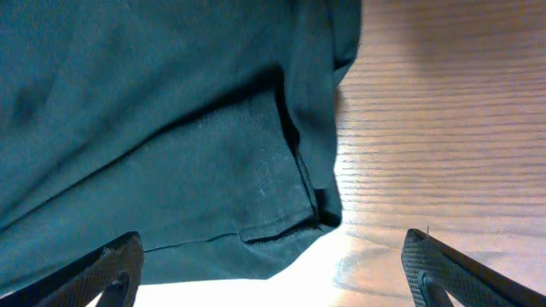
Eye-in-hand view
### The spot at column 411, row 38 or the spot at column 143, row 147: which one is nearer the camera?
The spot at column 411, row 38

### Please tell me the depth of the spot at column 455, row 189 as seen from the camera. A rough figure will do.
Around 18 cm

### Tell me which of the spot at column 268, row 49 and the spot at column 118, row 121 sits nearer to the lens.
The spot at column 268, row 49

### Depth reading at the spot at column 303, row 17? A rough figure will do.
Around 14 cm

